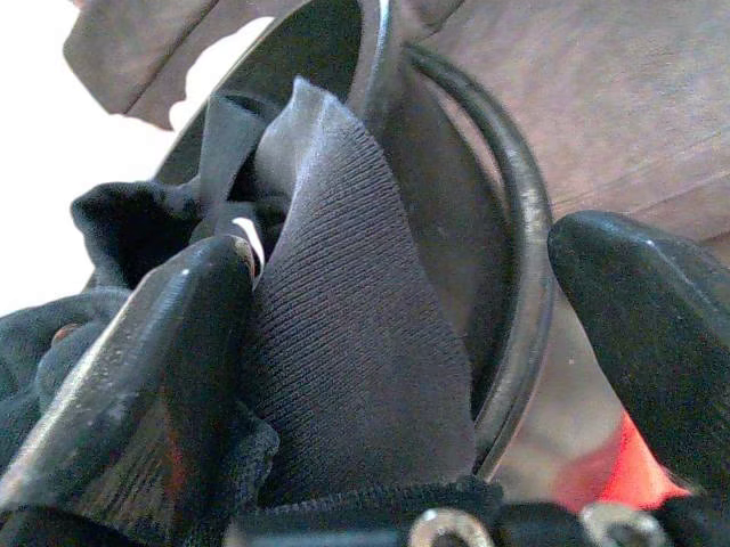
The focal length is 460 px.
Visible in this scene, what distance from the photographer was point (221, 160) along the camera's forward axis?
17.8 centimetres

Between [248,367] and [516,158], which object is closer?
[248,367]

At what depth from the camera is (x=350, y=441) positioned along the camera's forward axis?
8.9 centimetres

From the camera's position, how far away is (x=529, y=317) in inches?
5.68

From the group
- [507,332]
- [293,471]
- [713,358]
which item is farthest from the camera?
[507,332]

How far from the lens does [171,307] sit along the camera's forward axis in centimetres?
6.5

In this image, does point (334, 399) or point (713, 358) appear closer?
point (713, 358)

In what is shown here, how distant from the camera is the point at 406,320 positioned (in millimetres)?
98

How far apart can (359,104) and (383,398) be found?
0.255ft

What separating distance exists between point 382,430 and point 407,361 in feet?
0.049

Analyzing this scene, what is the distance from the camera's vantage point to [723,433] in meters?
0.060

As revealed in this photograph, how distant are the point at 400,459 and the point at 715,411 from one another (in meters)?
0.058

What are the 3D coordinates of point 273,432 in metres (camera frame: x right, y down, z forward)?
(-0.017, 0.030, 0.082)

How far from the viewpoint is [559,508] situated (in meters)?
0.059

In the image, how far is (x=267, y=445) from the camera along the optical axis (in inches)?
3.16

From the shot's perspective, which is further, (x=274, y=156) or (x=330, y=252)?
(x=274, y=156)

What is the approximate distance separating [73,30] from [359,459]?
1129 millimetres

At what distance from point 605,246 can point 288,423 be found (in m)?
0.065

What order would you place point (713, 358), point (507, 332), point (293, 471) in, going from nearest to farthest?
point (713, 358) → point (293, 471) → point (507, 332)

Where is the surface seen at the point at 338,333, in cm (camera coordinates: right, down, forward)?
(-0.5, 1.3, 8.9)

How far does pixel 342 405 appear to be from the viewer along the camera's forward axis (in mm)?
88

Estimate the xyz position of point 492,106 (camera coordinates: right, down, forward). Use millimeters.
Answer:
(52, -66, 191)
